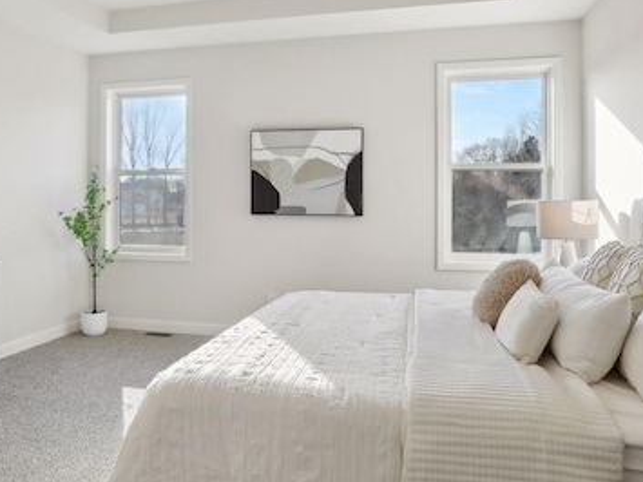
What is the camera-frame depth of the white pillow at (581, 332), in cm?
176.9
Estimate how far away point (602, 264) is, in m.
2.285
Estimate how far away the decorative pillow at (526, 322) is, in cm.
192.0
